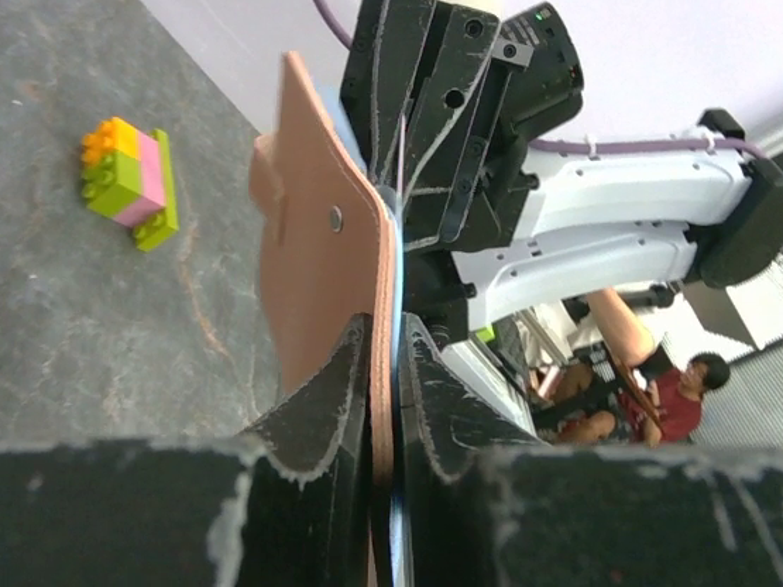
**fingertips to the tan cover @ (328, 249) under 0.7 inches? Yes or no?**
No

